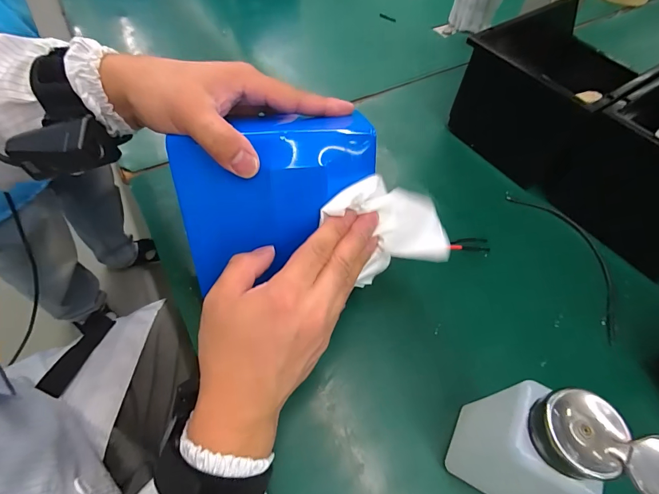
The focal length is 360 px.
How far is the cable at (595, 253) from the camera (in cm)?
37.8
